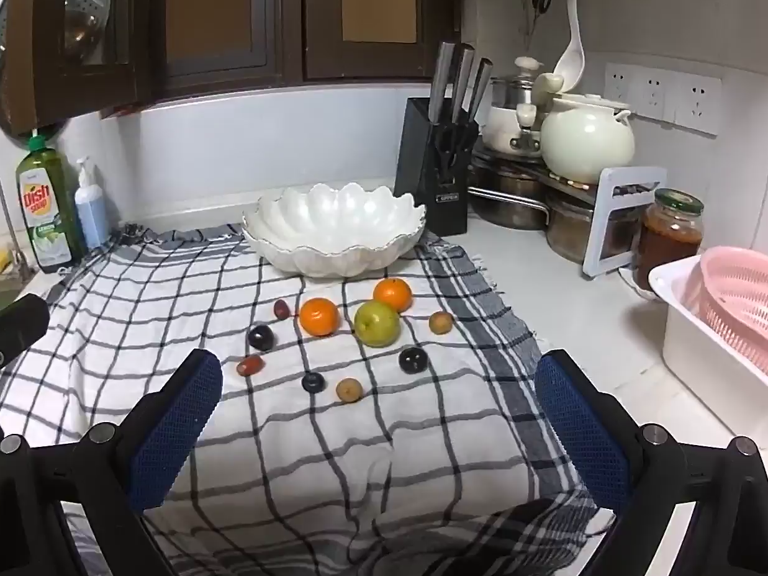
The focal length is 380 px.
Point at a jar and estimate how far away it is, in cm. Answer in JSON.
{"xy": [671, 231], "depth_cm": 41.7}
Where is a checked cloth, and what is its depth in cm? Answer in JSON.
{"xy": [443, 483], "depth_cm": 23.9}
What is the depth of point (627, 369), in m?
0.336
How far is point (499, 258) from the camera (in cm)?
58.4
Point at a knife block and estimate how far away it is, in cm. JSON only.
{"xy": [433, 156], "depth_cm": 60.1}
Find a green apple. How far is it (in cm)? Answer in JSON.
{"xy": [374, 324], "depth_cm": 38.1}
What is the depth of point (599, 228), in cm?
46.5
